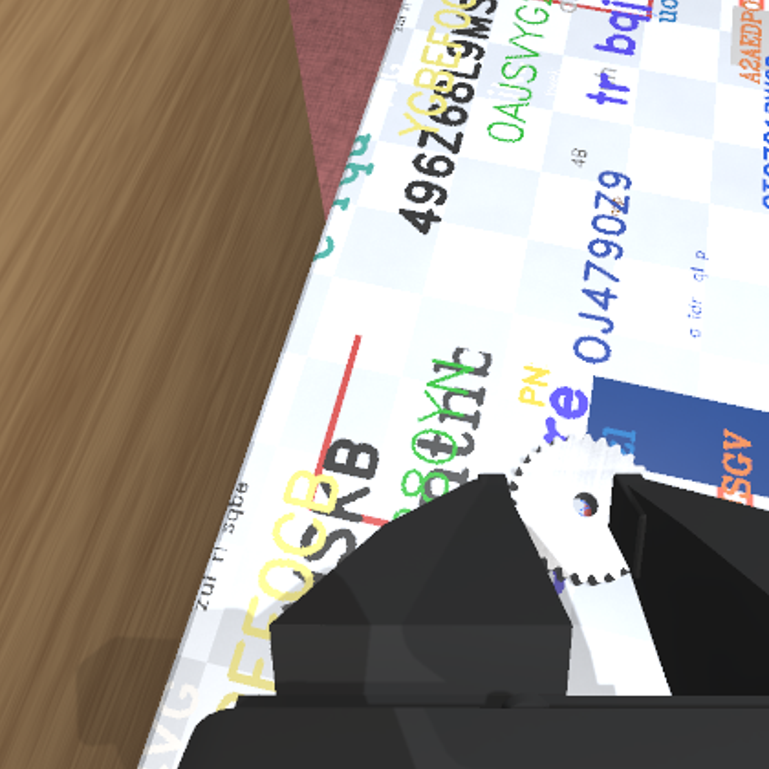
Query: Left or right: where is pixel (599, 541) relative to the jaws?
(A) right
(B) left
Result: (A) right
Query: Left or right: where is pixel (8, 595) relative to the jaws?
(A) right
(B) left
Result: (B) left
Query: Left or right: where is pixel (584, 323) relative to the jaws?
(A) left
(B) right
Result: (B) right
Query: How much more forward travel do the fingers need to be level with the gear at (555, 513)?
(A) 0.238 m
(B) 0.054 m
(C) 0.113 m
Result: (B) 0.054 m
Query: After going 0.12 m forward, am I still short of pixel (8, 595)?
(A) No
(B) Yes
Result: (B) Yes
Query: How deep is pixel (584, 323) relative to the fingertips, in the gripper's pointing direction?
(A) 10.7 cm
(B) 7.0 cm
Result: (A) 10.7 cm
